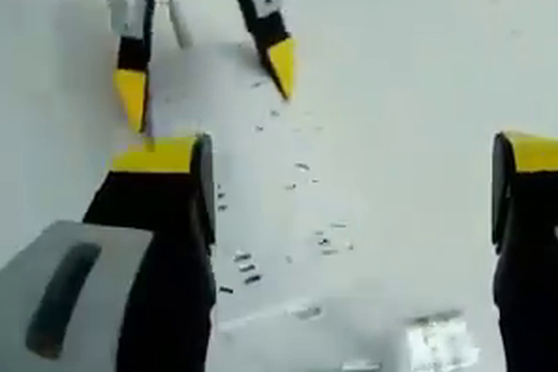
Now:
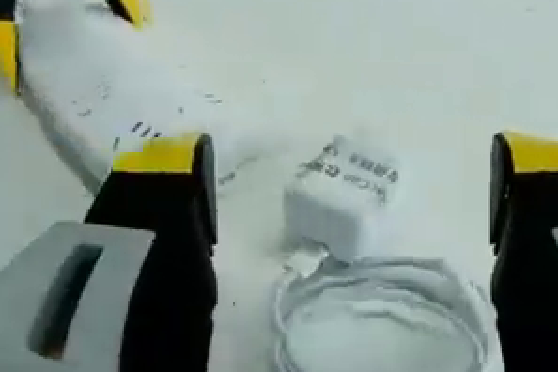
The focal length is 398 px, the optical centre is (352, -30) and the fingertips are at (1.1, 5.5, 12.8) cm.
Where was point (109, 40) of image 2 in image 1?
[245, 123]
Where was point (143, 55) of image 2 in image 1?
[274, 156]
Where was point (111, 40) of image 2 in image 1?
[246, 124]
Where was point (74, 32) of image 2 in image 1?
[211, 98]
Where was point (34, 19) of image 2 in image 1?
[175, 58]
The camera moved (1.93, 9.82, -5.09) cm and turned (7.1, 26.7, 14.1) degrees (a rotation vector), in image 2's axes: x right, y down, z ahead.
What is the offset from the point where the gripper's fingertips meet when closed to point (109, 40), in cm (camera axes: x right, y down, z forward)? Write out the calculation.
Match in image 1: (245, 123)
Lens distortion: large, but it has little effect on this depth
With the camera's turn undone = (245, 123) rotated by (-7.1, -26.7, -14.1) degrees = (50, 293)
Disparity in y = 293 - 40 = 253 px
Pixels from centre = 293 - (-30) = 323 px
Depth = (focal length · move down - pixels from centre · move ahead) / disparity = (398 · 9.82 - 323 · (-5.09)) / 253 = (3908.36 - (-1644.07)) / 253 = 5552.43 / 253 = 21.9 cm
Right of the camera ≈ -15.6 cm
Down from the camera ≈ 4.5 cm
From the fingertips = (right, down, depth) - fingertips = (-15.6, 4.5, 21.9) - (1.1, 5.5, 12.8) = (-16.7, -1.0, 9.1) cm
If I closed now, would that point be between the fingertips? no
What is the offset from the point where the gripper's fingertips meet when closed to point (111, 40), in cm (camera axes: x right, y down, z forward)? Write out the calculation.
Match in image 1: (246, 124)
Lens distortion: large, but it has little effect on this depth
With the camera's turn undone = (246, 124) rotated by (-7.1, -26.7, -14.1) degrees = (52, 293)
Disparity in y = 293 - 40 = 253 px
Pixels from centre = 293 - (-30) = 323 px
Depth = (focal length · move down - pixels from centre · move ahead) / disparity = (398 · 9.82 - 323 · (-5.09)) / 253 = (3908.36 - (-1644.07)) / 253 = 5552.43 / 253 = 21.9 cm
Right of the camera ≈ -15.5 cm
Down from the camera ≈ 4.5 cm
From the fingertips = (right, down, depth) - fingertips = (-15.5, 4.5, 21.9) - (1.1, 5.5, 12.8) = (-16.6, -1.0, 9.1) cm
If I closed now, would that point be between the fingertips? no
